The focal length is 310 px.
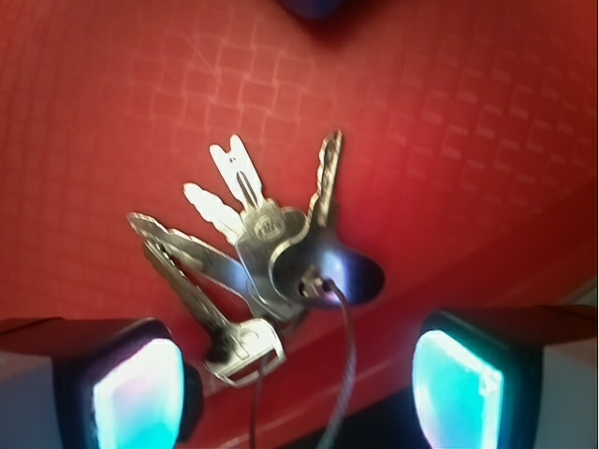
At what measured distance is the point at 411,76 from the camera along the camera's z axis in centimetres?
8.5

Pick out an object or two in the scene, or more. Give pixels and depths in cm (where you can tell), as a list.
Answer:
- thin wire ring [343, 361]
- keys [257, 253]: 9.2 cm

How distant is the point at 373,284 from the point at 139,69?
3.69 inches

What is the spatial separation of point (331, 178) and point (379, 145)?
0.017 m

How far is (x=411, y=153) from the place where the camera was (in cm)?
8.9

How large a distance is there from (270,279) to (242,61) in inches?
2.49

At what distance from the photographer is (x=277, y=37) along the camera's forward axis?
8.5cm

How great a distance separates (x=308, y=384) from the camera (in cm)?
9.2

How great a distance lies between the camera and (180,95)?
88 mm

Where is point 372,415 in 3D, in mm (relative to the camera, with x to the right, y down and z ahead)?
(28, 60, 96)

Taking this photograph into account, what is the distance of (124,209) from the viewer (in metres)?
0.095

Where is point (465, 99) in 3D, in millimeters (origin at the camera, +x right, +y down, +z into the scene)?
(52, -37, 85)

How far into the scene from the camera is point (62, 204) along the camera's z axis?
96 millimetres

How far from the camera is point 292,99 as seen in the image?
8.7 centimetres

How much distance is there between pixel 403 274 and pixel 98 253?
0.098m
